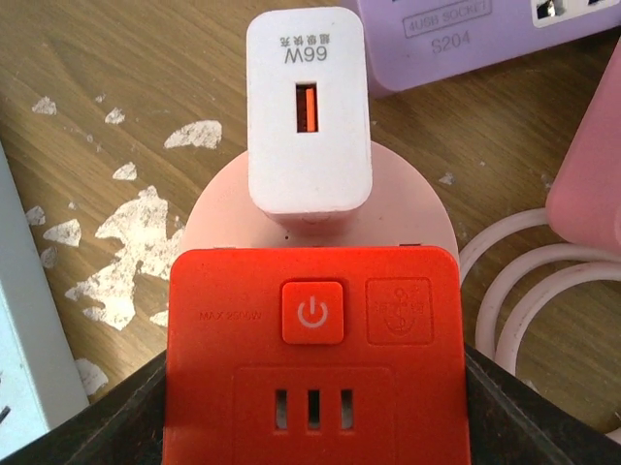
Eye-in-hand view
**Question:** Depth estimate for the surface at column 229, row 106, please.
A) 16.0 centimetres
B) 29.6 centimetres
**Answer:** A

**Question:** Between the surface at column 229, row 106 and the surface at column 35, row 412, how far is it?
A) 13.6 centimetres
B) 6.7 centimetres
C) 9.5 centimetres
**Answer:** A

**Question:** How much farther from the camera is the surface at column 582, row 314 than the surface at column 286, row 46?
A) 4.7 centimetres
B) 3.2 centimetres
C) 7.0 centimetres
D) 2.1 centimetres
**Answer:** C

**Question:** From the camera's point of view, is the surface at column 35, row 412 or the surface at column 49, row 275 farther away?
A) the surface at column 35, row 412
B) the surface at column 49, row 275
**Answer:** B

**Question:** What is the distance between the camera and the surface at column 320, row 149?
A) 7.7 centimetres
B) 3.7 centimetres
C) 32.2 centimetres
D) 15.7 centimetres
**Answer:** A

